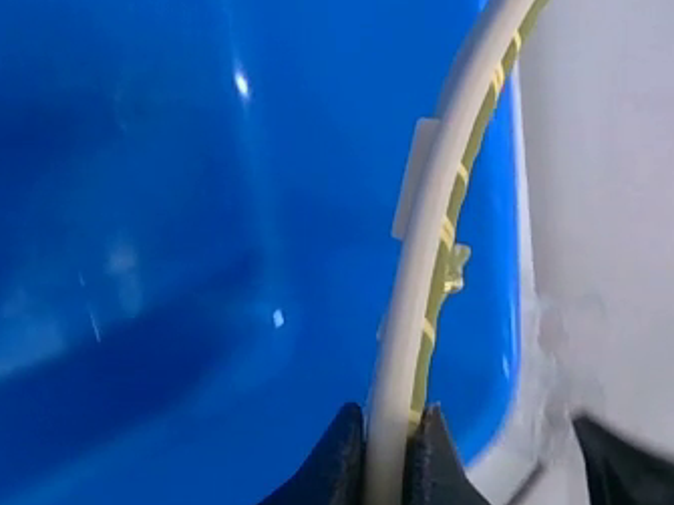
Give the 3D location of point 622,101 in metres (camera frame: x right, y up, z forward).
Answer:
(0.247, 0.130, 0.673)

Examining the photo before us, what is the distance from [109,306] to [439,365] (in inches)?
6.58

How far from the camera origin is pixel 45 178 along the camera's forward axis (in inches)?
14.08

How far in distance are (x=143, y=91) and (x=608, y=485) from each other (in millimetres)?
350

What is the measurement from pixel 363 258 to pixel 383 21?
12.1 cm

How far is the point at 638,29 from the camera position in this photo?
643mm

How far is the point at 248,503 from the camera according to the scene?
0.37 meters

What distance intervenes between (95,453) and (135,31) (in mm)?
198

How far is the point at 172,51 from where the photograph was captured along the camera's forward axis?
15.86 inches

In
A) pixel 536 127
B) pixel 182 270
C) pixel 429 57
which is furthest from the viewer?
pixel 536 127

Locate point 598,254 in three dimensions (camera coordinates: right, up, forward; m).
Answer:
(0.251, -0.002, 0.739)

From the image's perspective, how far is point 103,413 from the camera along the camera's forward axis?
0.39 m

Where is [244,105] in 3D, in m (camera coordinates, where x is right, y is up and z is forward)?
(-0.047, 0.077, 0.434)

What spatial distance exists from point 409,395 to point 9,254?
0.27 metres

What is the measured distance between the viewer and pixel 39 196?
1.170ft

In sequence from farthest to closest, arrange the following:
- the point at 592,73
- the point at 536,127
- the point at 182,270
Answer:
the point at 536,127, the point at 592,73, the point at 182,270

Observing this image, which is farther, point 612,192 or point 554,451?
point 554,451

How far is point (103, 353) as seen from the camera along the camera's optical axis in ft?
1.26

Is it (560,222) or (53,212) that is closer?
(53,212)

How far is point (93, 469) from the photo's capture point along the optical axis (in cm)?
37.7

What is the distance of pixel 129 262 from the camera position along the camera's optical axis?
15.42 inches

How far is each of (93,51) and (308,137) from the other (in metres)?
0.11

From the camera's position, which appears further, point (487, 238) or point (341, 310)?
point (341, 310)
